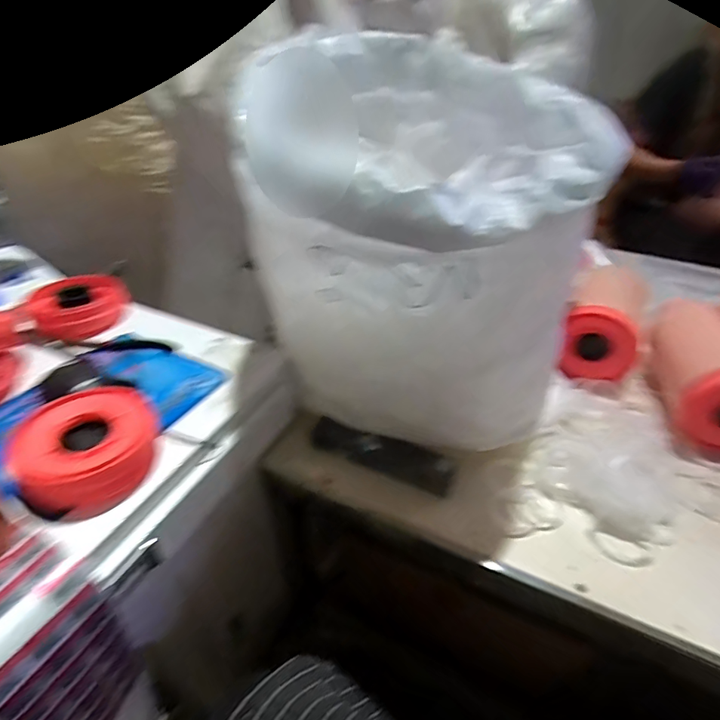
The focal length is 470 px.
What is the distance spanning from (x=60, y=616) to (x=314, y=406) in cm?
35.0

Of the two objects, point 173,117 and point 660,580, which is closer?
point 660,580

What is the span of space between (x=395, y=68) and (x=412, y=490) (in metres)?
0.542

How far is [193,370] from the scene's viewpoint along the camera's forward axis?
606 mm

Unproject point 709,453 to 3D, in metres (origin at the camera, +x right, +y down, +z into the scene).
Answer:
(0.501, 0.135, 0.668)

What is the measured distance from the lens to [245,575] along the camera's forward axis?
0.736 meters

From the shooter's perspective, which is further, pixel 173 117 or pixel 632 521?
pixel 173 117

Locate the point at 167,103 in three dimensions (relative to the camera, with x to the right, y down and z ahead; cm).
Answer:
(-33.4, -44.7, 81.1)

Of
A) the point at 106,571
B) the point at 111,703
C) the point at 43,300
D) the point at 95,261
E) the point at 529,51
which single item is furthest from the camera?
the point at 95,261

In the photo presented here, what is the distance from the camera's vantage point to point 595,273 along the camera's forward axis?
0.850 m

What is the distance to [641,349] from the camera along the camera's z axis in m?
0.882

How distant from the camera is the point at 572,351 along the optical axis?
77.8cm

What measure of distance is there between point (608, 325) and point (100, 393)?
708 mm

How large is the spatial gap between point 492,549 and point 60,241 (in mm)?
1376

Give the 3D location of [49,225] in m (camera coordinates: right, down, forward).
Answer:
(-0.869, -0.377, 1.304)

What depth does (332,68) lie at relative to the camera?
0.519 m

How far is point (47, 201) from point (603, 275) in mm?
1397

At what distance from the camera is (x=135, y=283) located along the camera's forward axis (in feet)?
3.944

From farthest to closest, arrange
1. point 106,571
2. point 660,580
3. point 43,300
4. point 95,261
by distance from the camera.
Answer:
point 95,261 → point 43,300 → point 660,580 → point 106,571

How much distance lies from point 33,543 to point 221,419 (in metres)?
0.205

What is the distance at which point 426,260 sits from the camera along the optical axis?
1.330 feet

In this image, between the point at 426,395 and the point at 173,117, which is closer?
the point at 426,395

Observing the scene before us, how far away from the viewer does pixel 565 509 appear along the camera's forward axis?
58.8 centimetres
